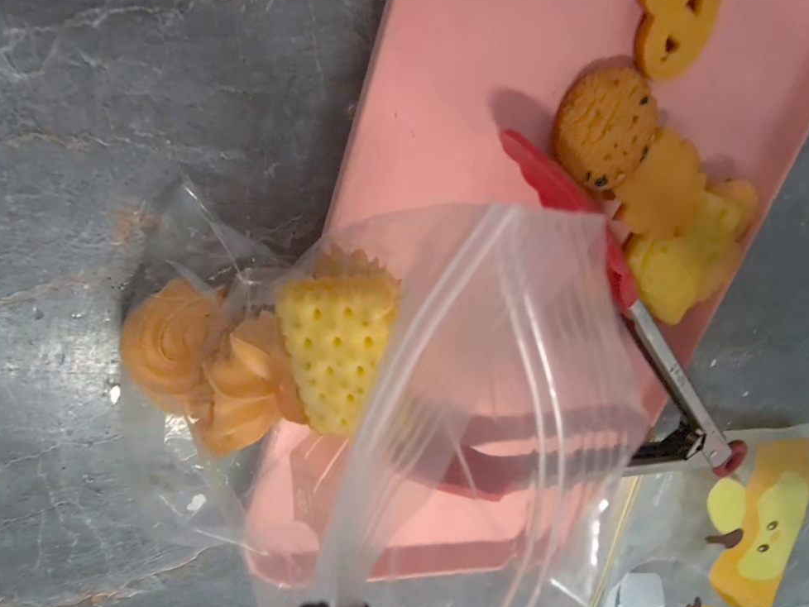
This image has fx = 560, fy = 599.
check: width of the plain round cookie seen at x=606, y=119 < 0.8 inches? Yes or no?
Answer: No.
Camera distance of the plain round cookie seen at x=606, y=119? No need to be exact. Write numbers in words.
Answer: Eight inches.
